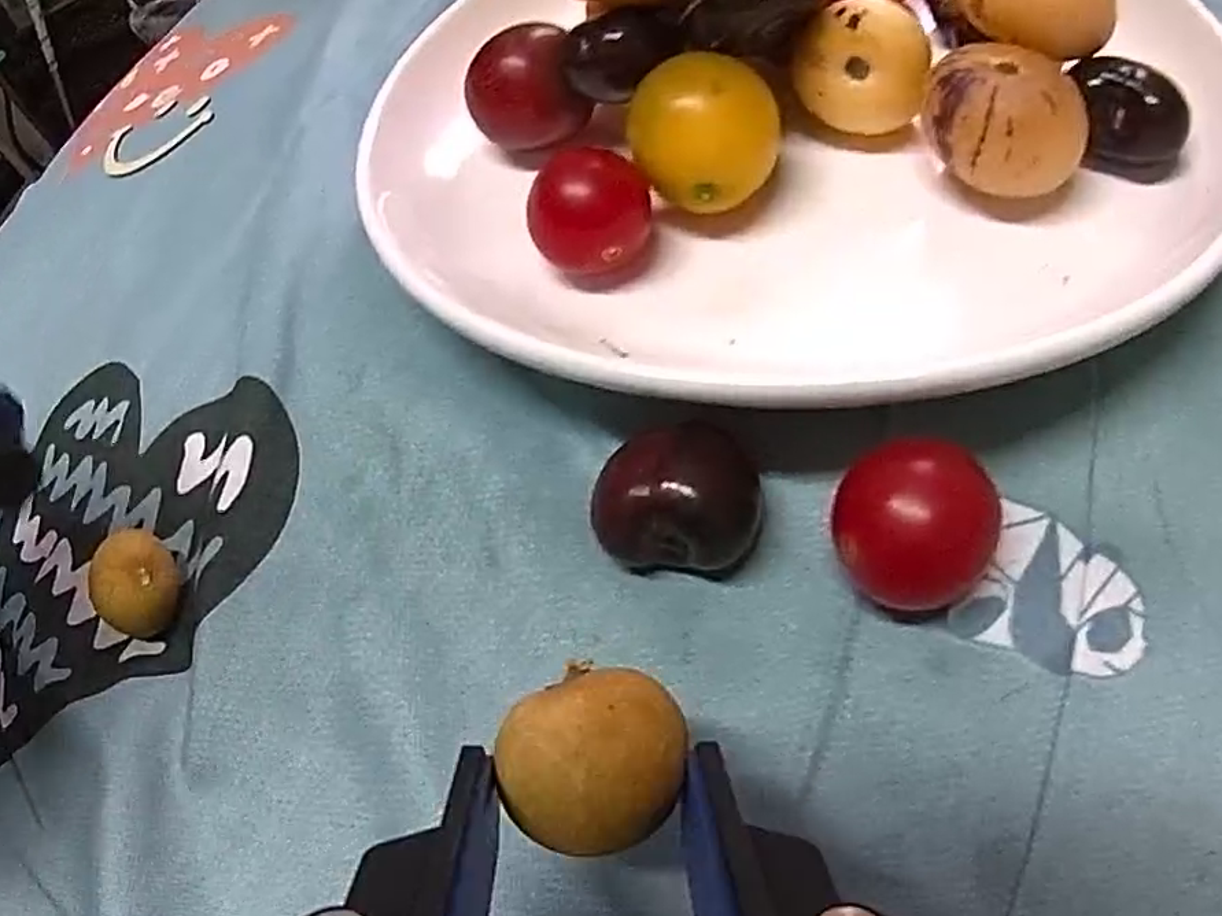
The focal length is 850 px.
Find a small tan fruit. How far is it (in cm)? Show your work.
Location: (587, 754)
Endpoints: (494, 749), (683, 772)
Size in the image = sqrt((683 - 494)^2 + (772 - 749)^2) = 190 px
Physical size ≈ 2.6 cm
Distance from the camera = focal length * physical size / size in the image = 850 * 2.6 / 190 = 11.6 cm
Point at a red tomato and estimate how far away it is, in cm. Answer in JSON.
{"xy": [915, 520], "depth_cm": 13.3}
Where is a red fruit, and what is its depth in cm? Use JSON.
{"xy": [519, 99], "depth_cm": 20.6}
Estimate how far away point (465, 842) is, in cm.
9.8
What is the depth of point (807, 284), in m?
0.18
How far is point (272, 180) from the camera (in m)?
0.28
